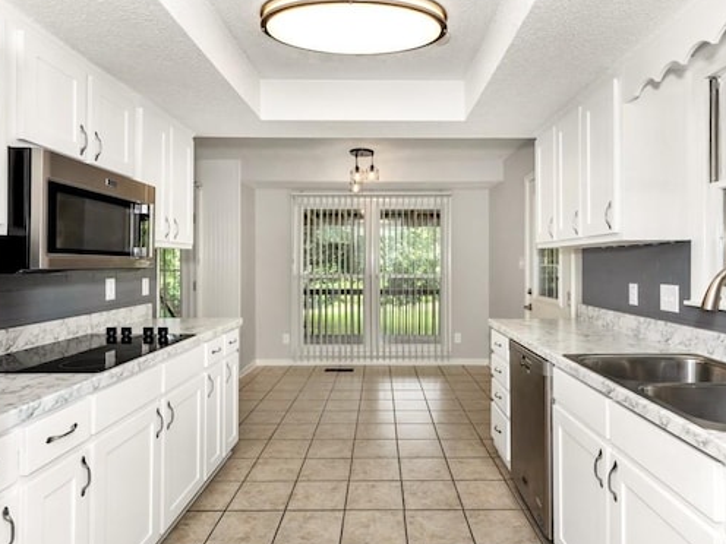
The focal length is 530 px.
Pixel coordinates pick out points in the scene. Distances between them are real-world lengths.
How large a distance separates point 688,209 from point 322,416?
125 inches

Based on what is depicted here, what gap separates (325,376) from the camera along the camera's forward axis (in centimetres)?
591

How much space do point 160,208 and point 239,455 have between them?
1671 millimetres

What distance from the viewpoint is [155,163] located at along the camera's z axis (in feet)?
10.3

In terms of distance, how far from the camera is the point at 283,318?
653 cm

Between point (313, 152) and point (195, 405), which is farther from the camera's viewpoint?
point (313, 152)

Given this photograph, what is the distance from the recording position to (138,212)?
8.64 feet

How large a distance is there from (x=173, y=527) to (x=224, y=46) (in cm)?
236

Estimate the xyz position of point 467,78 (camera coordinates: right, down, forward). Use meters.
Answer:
(0.66, -1.21, 3.27)

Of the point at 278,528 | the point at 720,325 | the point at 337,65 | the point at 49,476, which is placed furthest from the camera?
the point at 337,65

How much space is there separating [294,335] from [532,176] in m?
3.37

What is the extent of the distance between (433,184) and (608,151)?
3643mm

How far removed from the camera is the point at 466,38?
9.07 ft

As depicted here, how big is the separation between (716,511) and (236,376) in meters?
2.83

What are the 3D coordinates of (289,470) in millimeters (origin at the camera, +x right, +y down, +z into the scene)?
(-451, 1216, 3264)

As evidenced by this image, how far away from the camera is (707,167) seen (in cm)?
210

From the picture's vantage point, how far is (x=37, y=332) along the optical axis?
7.89 feet

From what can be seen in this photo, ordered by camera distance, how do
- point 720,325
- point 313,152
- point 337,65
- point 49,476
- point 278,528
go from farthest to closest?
point 313,152 → point 337,65 → point 278,528 → point 720,325 → point 49,476

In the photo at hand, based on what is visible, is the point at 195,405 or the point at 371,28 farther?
the point at 195,405

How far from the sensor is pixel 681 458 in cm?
124

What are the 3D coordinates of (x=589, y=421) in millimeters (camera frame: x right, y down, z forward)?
(791, 524, 1825)

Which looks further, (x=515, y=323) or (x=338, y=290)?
(x=338, y=290)

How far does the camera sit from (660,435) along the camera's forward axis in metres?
1.34
